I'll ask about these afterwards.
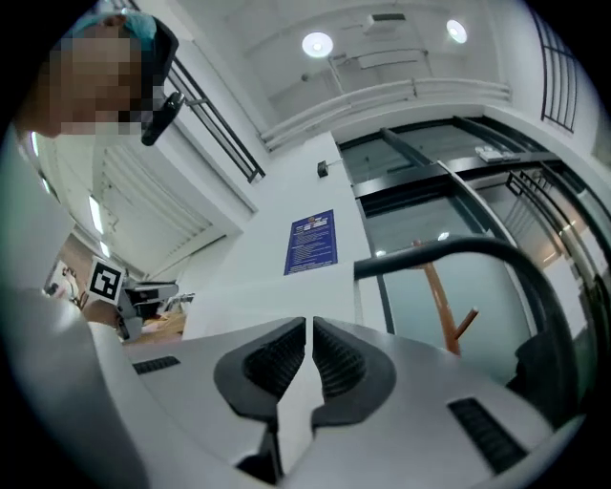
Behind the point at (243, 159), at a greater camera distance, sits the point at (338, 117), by 1.2 ft.
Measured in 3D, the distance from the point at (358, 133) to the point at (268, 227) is 8.6 ft.
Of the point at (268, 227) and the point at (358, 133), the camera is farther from the point at (358, 133).
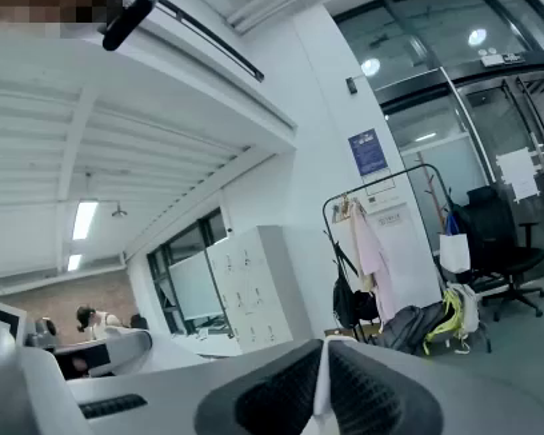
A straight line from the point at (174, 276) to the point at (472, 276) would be 17.5 ft long.
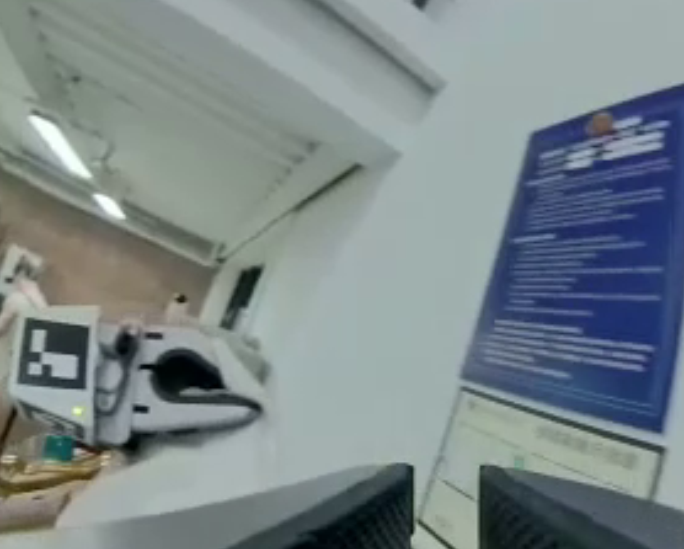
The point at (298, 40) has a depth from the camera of 3.5 ft.
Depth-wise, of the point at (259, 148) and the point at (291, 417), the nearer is the point at (291, 417).
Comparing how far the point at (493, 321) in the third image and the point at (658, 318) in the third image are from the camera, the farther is the point at (493, 321) in the third image.
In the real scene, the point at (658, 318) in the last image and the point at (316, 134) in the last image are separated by 4.0 ft, point to point.
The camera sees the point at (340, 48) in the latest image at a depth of 3.7 ft.
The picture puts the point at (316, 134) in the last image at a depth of 4.3 ft.
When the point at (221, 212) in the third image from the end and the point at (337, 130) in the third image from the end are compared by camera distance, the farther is the point at (337, 130) in the third image from the end.
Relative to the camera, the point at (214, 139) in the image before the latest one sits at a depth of 7.7 ft.
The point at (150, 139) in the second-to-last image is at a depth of 6.4 ft.
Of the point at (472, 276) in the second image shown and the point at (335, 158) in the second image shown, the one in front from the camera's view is the point at (472, 276) in the second image shown.
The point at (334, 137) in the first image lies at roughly 7.7 ft from the camera.
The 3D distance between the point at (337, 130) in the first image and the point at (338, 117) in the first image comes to 0.9 ft.
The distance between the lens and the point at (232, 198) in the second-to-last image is 9.8 ft.
